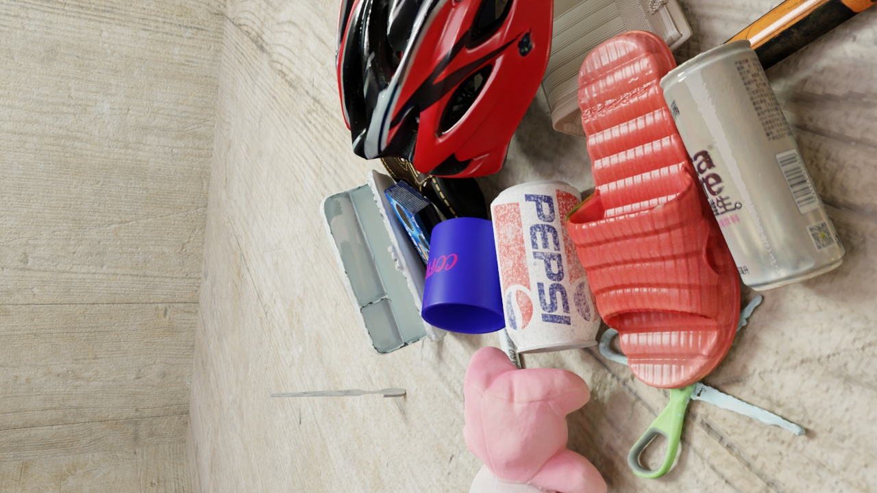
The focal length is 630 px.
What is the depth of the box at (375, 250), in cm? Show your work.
Opposite edges: (371, 170), (432, 339)
Real size across the line of sight ≈ 20.7 cm
Apparent size = √((432 - 371)² + (339 - 170)²) = 180 px
Distance from the camera = focal length × real size / apparent size = 630 × 20.7 / 180 = 72.5 cm
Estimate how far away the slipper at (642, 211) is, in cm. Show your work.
Opposite edges: (595, 47), (694, 383)
Real size across the line of sight ≈ 23.7 cm
Apparent size = √((694 - 595)² + (383 - 47)²) = 350 px
Distance from the camera = focal length × real size / apparent size = 630 × 23.7 / 350 = 42.7 cm
